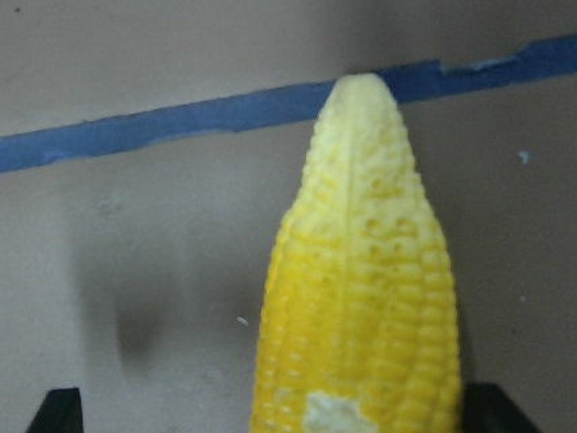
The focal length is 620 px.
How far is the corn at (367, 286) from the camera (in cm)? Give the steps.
Real size: about 4.2 cm
Endpoints: (266, 286), (454, 286)
Size in the image = 454 - 266 = 188 px
Distance from the camera = focal length * real size / size in the image = 620 * 4.2 / 188 = 13.9 cm
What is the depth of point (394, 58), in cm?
16.5
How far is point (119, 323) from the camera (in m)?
0.176
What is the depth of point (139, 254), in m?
0.174
